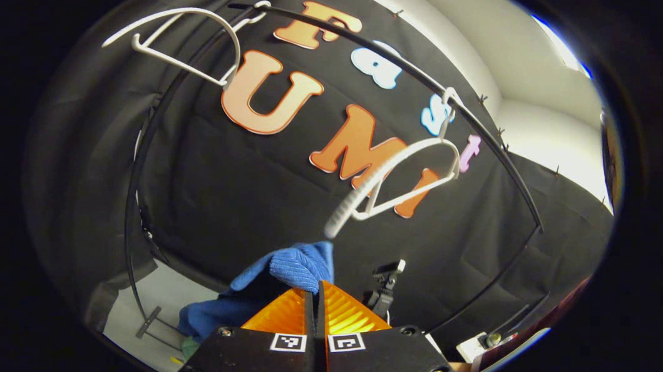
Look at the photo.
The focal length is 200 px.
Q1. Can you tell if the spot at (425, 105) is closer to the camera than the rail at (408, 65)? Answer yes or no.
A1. no

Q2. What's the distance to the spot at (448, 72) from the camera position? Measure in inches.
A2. 33 in

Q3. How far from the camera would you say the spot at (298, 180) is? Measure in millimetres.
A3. 747 mm

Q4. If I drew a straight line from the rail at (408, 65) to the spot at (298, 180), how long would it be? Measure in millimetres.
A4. 601 mm

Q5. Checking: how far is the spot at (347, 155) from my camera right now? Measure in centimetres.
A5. 75 cm

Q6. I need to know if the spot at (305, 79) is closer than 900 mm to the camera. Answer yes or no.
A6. yes

